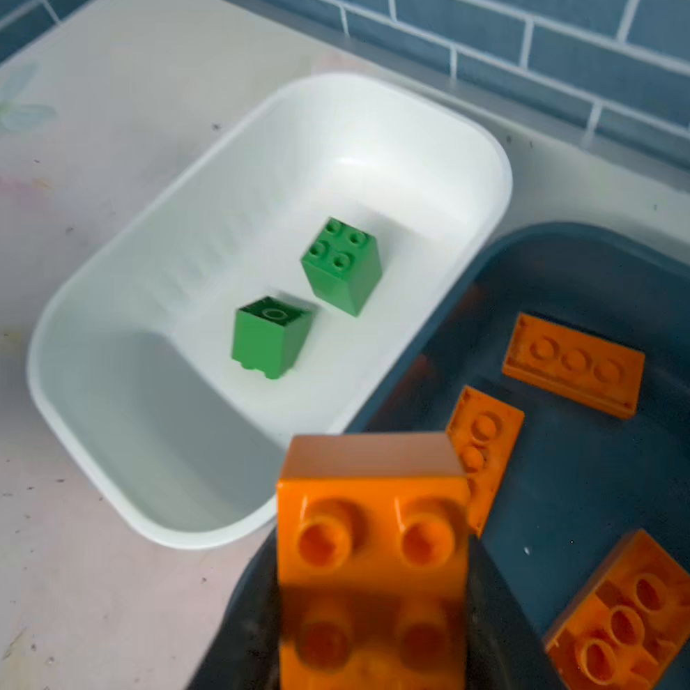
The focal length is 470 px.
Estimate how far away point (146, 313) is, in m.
0.28
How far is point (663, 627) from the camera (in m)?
0.18
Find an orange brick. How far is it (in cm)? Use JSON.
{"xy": [370, 506], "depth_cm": 7.5}
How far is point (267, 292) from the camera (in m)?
0.30
